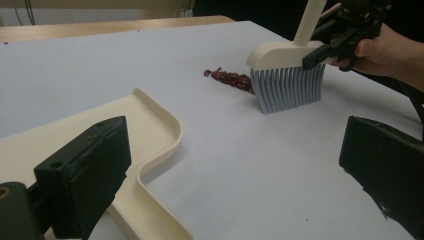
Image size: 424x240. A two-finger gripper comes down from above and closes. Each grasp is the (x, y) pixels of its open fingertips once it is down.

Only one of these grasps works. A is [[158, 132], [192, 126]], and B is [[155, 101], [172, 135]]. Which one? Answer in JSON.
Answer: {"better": "A", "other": "slips"}

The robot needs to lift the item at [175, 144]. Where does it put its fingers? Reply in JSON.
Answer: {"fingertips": [[160, 142], [195, 137]]}

